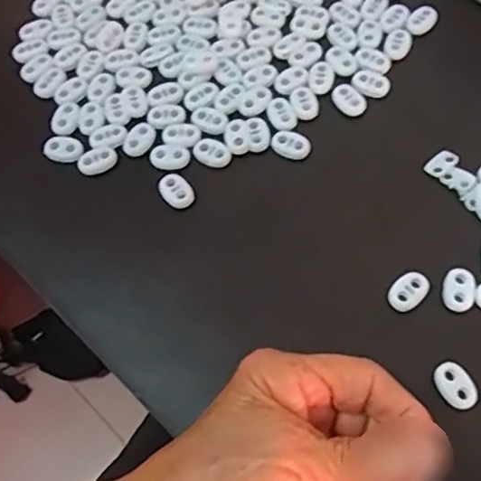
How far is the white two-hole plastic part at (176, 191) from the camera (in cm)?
34.8
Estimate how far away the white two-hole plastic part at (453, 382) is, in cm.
29.4
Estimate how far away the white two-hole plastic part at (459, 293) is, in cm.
31.3
